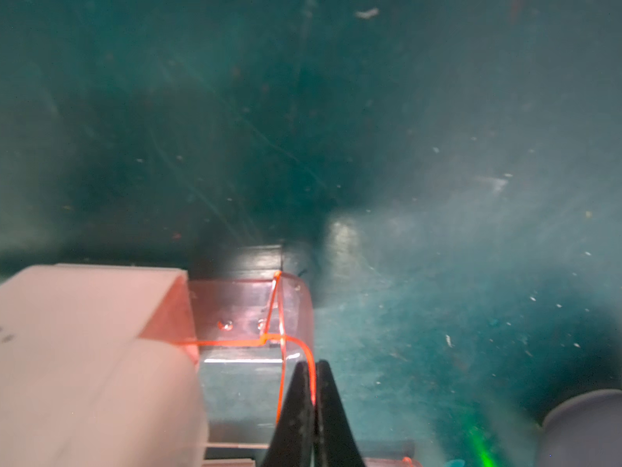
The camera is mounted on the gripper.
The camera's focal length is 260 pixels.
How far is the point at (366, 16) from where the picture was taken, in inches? Around 2.7 in
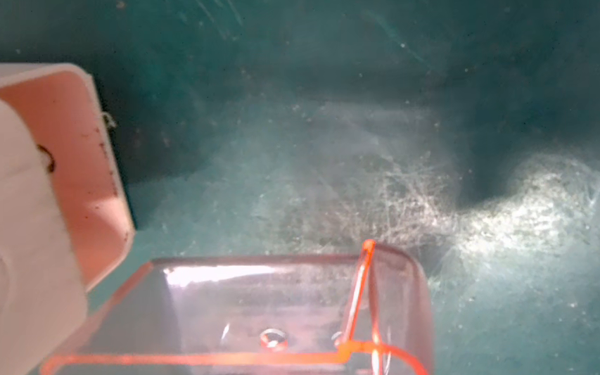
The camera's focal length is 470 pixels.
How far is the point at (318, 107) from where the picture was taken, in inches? Around 5.0 in
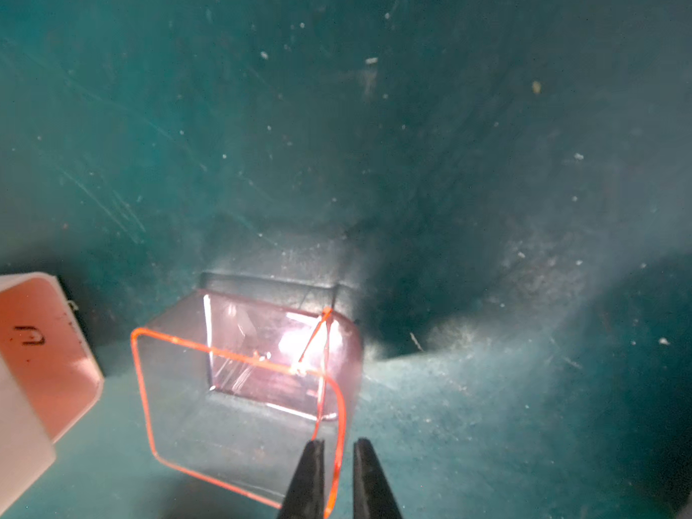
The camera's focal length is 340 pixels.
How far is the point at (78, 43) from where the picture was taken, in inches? Around 3.7 in
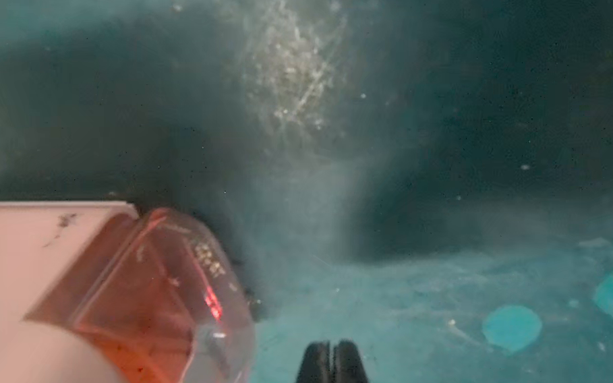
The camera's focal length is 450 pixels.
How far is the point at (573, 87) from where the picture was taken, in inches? Around 2.9 in
